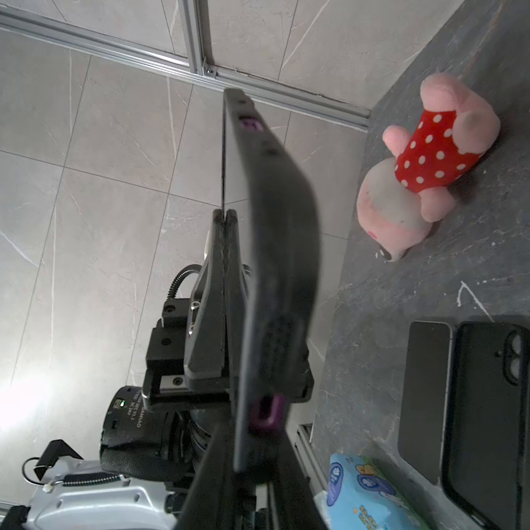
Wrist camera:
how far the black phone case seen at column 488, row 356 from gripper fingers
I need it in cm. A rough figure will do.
27 cm from the fingertips.

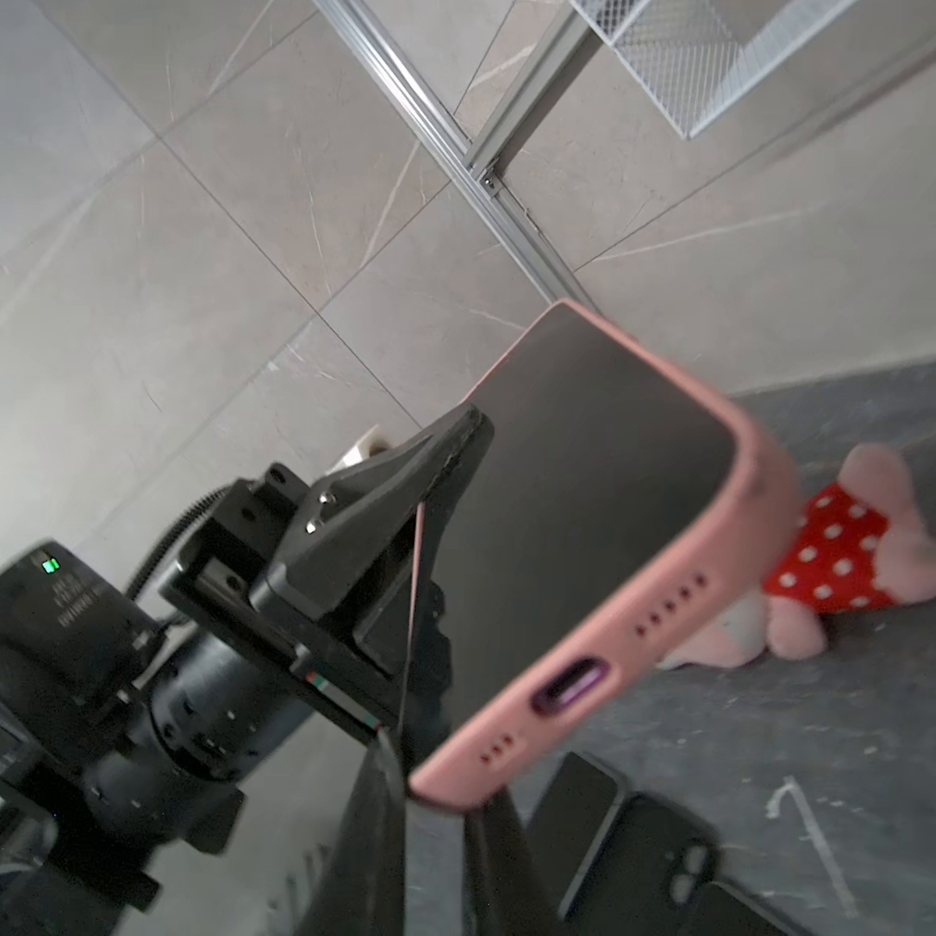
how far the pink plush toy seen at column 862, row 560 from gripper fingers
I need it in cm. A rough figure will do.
35 cm from the fingertips.

